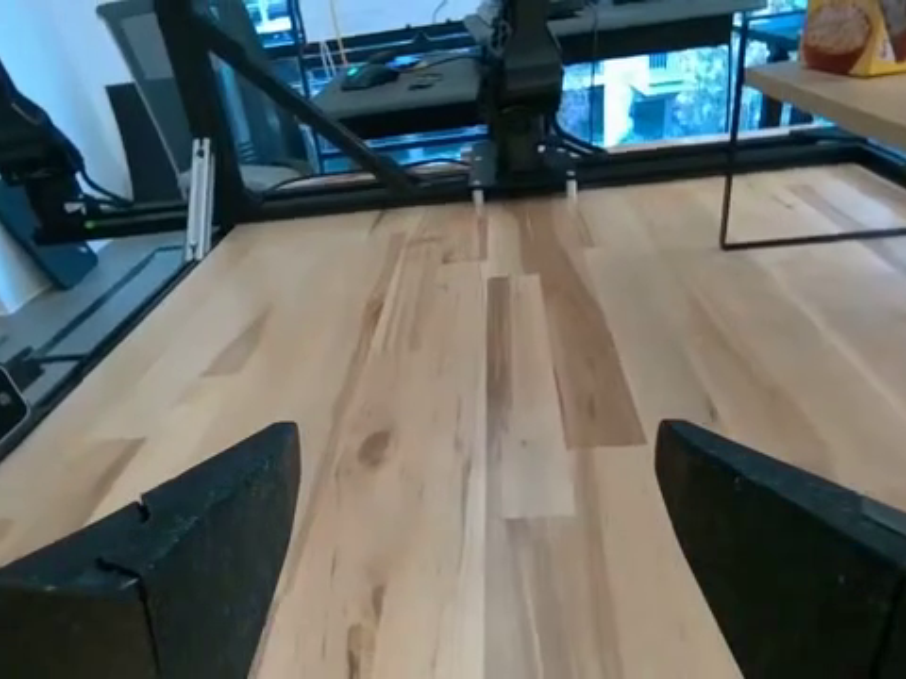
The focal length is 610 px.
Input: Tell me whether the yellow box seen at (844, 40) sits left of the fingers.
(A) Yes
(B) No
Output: (B) No
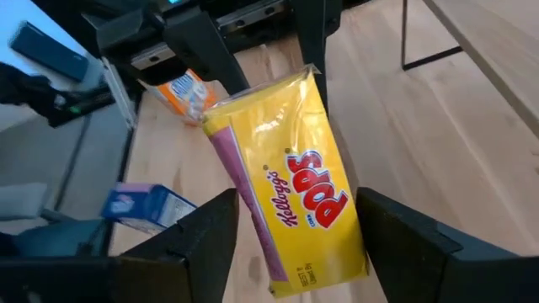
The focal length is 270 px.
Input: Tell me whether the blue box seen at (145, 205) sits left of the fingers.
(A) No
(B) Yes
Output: (B) Yes
